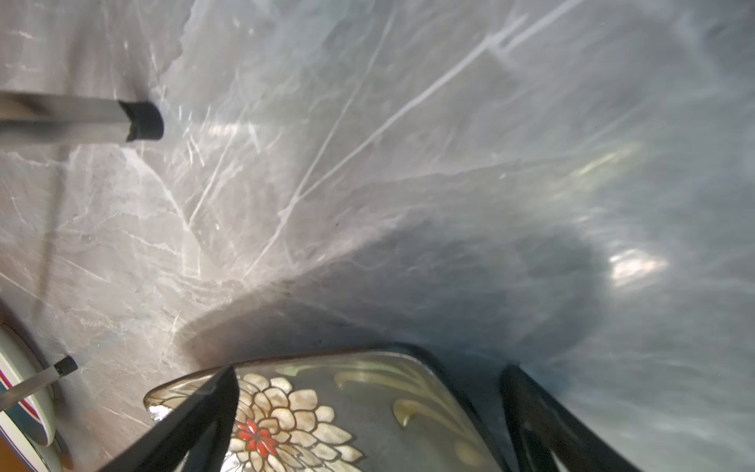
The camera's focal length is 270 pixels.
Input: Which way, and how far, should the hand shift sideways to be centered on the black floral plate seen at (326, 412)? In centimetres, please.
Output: About 1.9 centimeters left, I think.
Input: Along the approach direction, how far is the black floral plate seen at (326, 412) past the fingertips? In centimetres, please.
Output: Looks like 1.4 centimeters.
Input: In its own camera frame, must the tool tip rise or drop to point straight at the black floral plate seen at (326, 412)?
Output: Down from the camera's view.
